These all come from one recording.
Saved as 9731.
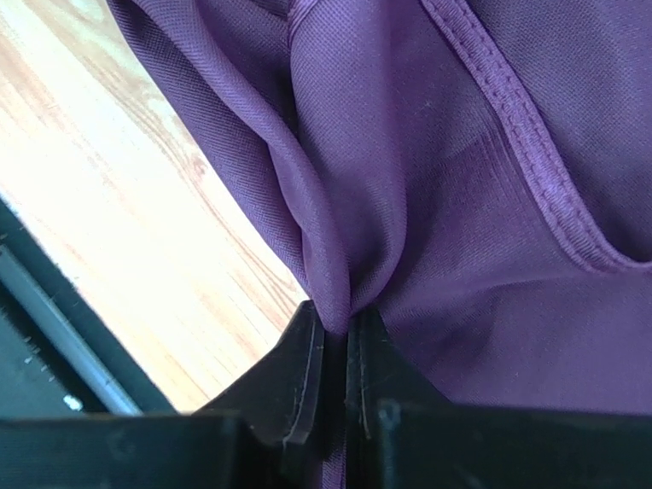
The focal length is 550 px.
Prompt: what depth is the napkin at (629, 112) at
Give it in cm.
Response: 12.2 cm

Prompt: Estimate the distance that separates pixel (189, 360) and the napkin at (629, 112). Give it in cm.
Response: 15.1 cm

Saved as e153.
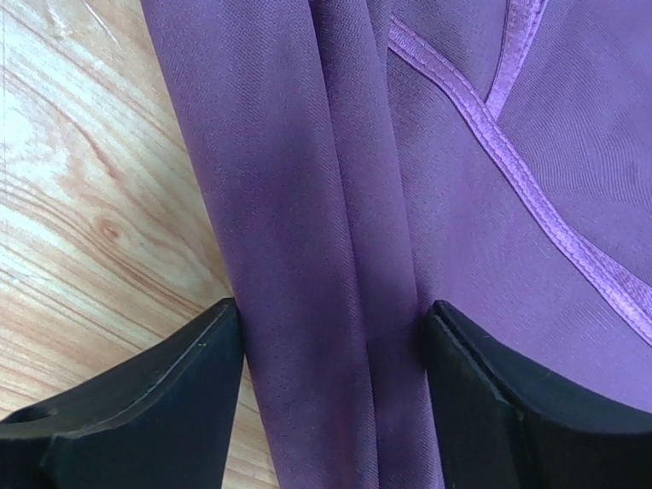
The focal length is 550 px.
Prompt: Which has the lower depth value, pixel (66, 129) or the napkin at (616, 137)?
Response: pixel (66, 129)

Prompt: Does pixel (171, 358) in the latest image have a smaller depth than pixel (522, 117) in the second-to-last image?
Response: yep

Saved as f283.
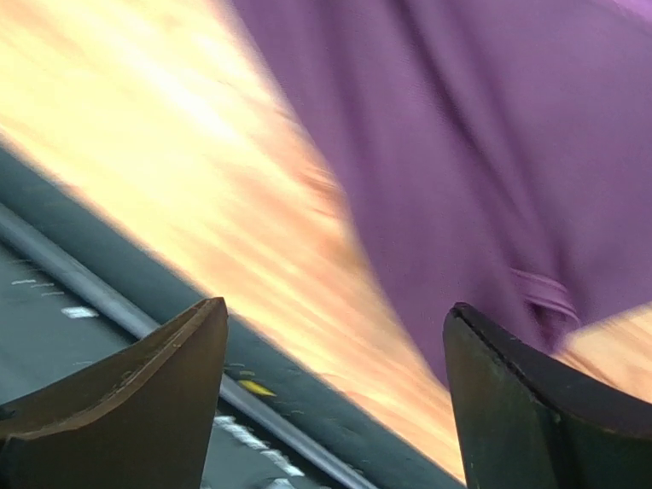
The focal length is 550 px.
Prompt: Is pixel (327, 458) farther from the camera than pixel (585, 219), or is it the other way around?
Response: pixel (327, 458)

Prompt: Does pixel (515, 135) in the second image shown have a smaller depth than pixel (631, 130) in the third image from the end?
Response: nope

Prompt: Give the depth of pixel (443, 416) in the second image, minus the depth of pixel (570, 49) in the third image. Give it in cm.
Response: -3.8 cm

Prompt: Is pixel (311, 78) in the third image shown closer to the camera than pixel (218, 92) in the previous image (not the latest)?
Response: nope

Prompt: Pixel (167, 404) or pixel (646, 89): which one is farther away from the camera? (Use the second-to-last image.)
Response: pixel (646, 89)

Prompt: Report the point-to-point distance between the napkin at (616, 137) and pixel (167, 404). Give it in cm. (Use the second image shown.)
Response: 17.7 cm

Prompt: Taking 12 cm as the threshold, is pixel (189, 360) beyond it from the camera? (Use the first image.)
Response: yep

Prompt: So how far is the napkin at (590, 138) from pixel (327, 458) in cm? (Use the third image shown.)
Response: 15.7 cm

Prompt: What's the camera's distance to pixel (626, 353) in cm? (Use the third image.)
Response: 18.7 cm

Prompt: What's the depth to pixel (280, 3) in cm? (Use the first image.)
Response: 12.2 cm

